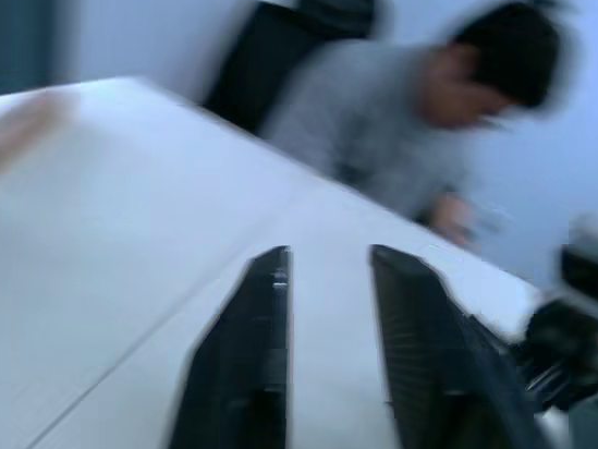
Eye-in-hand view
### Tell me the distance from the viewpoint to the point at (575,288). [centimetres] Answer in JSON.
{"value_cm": 25.3}

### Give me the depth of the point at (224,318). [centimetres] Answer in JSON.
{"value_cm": 7.2}

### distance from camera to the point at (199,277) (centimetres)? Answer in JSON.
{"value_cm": 38.6}

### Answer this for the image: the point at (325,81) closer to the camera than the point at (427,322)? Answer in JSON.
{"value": false}

